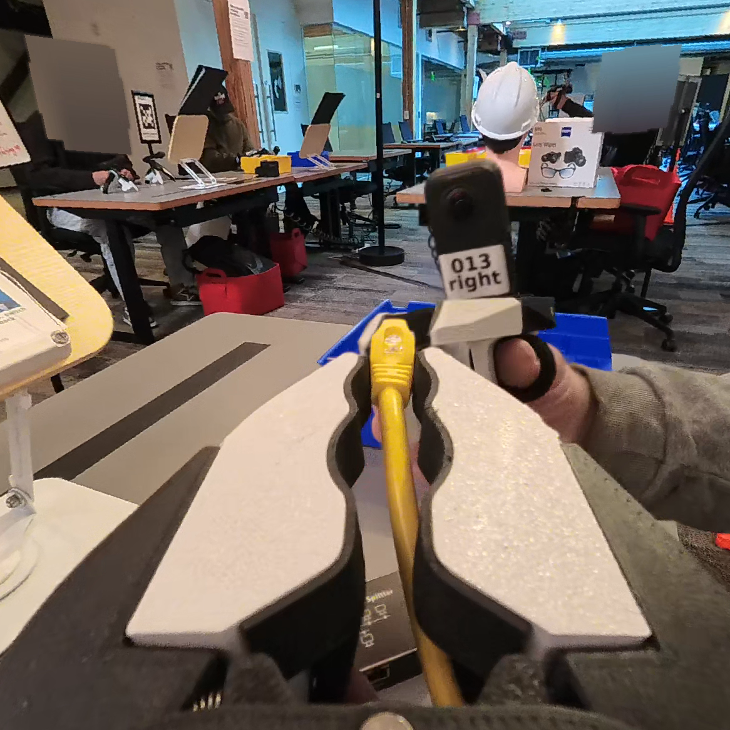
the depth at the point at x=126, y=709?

~0.055 meters.

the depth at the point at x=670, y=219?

~2.541 meters.

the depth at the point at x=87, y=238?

~2.933 meters.

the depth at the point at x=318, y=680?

~0.301 meters.

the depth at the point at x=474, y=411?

~0.101 meters.

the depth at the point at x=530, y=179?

~1.957 meters.

